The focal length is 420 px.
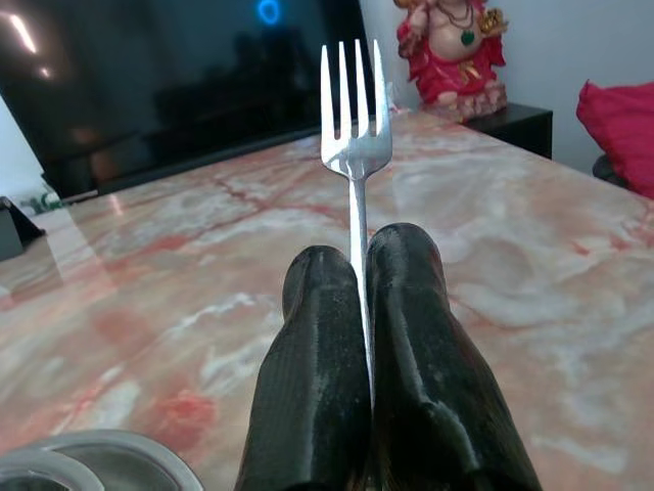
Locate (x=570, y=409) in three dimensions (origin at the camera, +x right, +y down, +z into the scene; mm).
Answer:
(103, 71, 180)

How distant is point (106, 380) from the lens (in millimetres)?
275

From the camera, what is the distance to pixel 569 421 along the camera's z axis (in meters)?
0.17

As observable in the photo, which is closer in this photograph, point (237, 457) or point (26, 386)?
point (237, 457)

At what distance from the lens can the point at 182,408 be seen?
236mm

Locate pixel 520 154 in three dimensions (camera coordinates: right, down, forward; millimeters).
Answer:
(210, -102, 462)

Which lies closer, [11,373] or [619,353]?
[619,353]

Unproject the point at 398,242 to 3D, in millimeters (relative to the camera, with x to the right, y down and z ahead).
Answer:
(15, -1, 97)

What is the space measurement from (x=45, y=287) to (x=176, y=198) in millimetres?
240

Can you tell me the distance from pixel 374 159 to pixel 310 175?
455 millimetres

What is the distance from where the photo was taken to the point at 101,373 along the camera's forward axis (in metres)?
0.28

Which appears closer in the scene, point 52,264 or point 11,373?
point 11,373

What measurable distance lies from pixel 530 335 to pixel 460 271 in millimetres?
75

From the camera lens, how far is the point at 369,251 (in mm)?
105

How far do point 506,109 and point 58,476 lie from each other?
1.40m

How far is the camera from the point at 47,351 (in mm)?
327

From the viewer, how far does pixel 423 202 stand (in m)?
0.41

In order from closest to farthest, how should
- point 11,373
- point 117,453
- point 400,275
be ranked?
point 400,275, point 117,453, point 11,373

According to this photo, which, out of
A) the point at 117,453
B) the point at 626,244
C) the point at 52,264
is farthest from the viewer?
the point at 52,264

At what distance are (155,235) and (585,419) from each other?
1.565 ft

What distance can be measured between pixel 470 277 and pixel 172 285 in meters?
0.26

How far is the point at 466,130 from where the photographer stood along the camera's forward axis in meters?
0.60

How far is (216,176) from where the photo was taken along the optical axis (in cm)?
71.3
